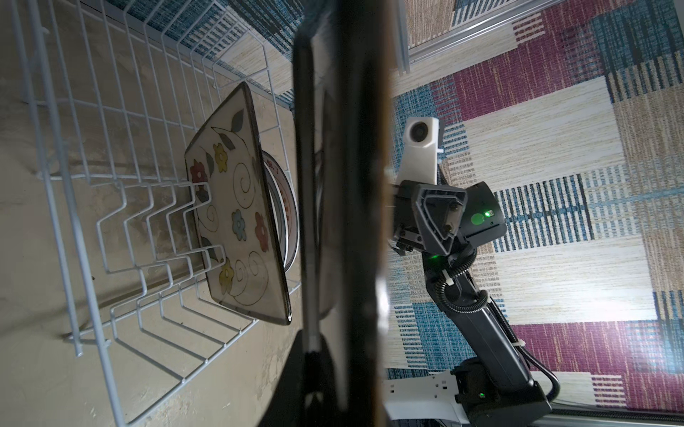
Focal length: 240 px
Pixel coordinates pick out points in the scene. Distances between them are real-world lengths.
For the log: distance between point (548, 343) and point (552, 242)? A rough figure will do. 27cm
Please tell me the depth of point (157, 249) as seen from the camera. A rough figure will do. 33cm
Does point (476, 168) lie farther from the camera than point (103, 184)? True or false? True
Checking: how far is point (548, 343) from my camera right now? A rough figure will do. 66cm
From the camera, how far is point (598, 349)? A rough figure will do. 62cm
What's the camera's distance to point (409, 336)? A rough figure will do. 80cm
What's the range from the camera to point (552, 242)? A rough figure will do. 63cm
